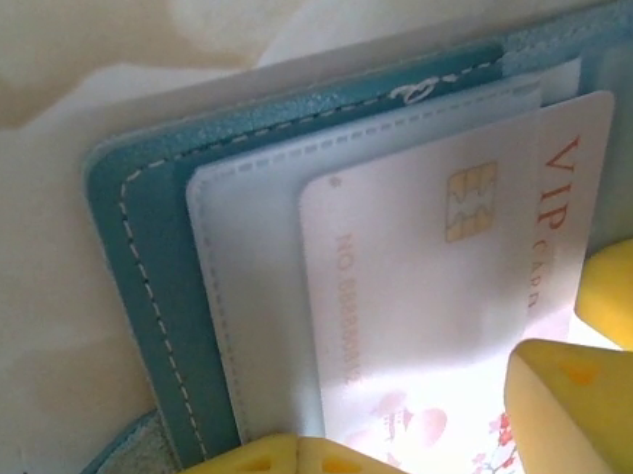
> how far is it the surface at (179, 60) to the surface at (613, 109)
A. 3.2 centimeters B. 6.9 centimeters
B.
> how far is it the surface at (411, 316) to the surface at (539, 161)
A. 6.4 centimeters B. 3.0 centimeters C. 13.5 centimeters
B.
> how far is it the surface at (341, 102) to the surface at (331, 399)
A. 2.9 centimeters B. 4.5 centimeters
B.
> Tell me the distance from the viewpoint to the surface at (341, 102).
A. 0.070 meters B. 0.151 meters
A.
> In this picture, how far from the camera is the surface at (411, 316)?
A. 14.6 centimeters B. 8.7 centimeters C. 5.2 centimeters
B.
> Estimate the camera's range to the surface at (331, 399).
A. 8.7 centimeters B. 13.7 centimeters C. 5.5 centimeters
A.
